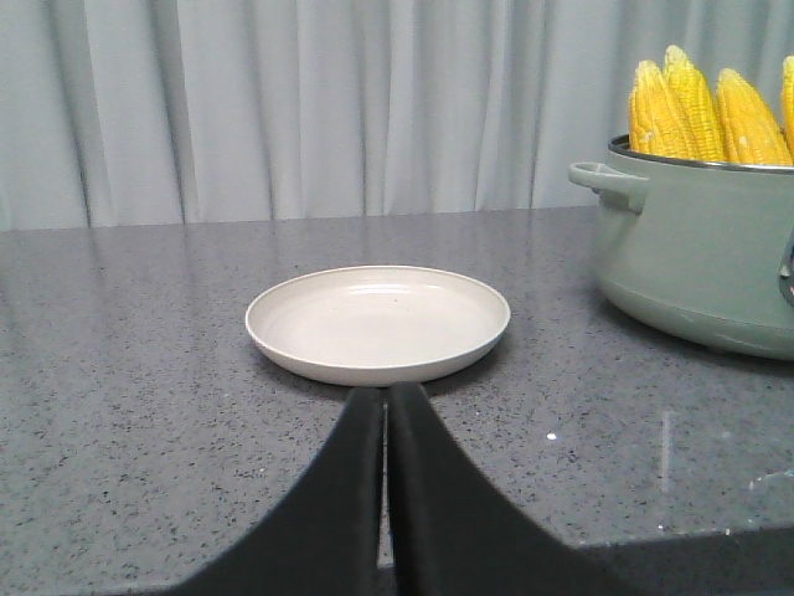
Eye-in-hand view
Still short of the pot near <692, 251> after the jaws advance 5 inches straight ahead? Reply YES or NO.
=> YES
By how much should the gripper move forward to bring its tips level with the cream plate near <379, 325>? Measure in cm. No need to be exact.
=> Something like 33 centimeters.
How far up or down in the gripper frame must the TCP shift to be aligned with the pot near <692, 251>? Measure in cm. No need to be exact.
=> It's 7 centimeters down in the gripper's frame.
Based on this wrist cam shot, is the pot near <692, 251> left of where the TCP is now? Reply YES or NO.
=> NO
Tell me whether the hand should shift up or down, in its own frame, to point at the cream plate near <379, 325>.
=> The gripper should go down.
